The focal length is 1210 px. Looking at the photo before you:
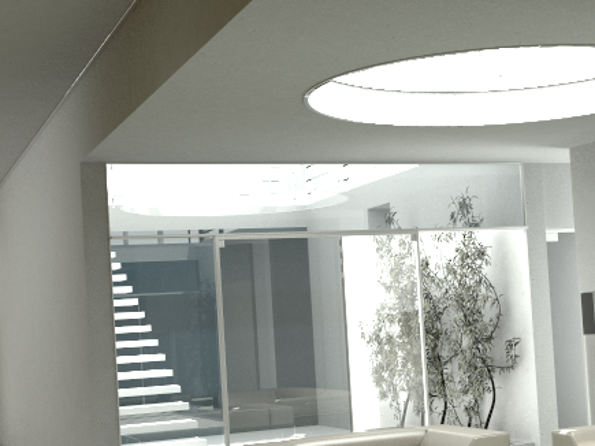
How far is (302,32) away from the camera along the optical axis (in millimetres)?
5790

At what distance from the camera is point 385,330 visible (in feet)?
33.8

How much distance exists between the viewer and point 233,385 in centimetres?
984

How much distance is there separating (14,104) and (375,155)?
9.84ft

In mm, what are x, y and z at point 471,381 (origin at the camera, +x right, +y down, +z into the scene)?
(1627, 1485, 11264)

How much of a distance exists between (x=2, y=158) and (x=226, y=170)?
4.10 metres

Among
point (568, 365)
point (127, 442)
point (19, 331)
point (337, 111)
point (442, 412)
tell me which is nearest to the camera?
point (337, 111)

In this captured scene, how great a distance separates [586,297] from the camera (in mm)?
9429

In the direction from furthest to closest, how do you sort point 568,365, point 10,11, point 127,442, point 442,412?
point 442,412 → point 568,365 → point 127,442 → point 10,11

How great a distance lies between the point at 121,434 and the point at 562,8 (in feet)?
18.0

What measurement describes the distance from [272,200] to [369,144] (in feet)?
3.75

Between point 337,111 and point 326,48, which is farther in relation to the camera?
point 337,111

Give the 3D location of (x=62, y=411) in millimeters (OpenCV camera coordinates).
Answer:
(-2079, 1684, 11112)

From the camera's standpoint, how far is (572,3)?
5.42 m

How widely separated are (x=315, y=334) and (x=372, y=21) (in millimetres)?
4845

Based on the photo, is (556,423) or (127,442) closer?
(127,442)

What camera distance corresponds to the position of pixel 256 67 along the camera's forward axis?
653 cm

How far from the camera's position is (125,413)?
378 inches

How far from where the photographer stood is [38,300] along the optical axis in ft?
40.7

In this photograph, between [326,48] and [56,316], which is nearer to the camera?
[326,48]

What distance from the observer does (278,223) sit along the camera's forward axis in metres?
10.1

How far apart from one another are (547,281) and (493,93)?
9.19 feet

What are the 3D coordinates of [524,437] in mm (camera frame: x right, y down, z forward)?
(2086, 1976, 10974)
